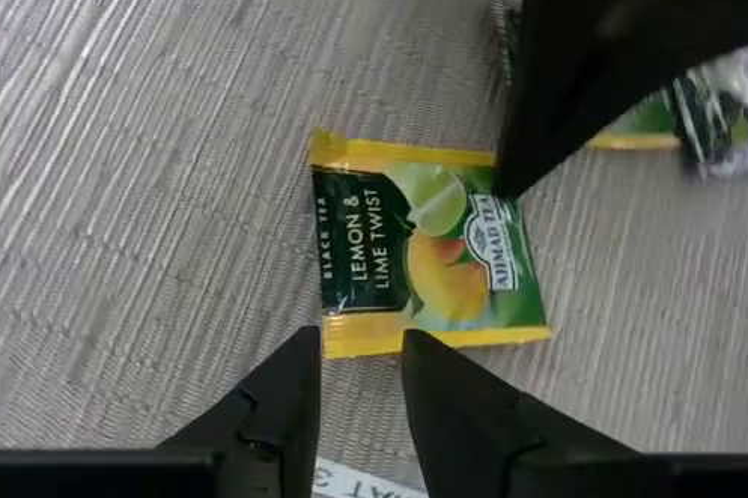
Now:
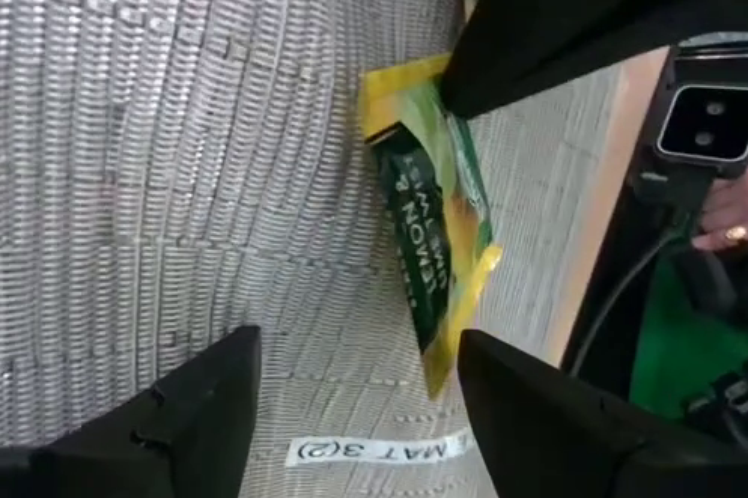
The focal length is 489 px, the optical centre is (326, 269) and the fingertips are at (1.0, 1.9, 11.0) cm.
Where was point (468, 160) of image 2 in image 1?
[508, 237]
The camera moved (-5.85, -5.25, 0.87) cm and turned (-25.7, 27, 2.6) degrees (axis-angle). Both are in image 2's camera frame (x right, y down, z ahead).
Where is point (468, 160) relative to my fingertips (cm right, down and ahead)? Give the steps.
In image 1: (508, 237)
Lens distortion: small
Without the rotation = (508, 237) rotated by (25.7, -27, -2.6) degrees = (267, -5)
Disparity in x = 267 - 468 = -201 px
Pixels from centre = 267 - 326 = -59 px
Depth = (focal length · move right - pixels from centre · move ahead) / disparity = (489 · (-5.85) - (-59) · 0.87) / (-201) = (-2860.65 - (-51.33)) / (-201) = -2809.32 / (-201) = 14.0 cm
Right of the camera = (x - centre x) · depth / focal length = (468 - 326) · 14.0 / 489 = 4.1 cm
Down from the camera = (y - centre y) · depth / focal length = (160 - 269) · 14.0 / 489 = -3.1 cm
From the fingertips = (right, down, depth) - fingertips = (4.1, -3.1, 14.0) - (1.0, 1.9, 11.0) = (3.1, -5.0, 3.0) cm
Between the fingers? no
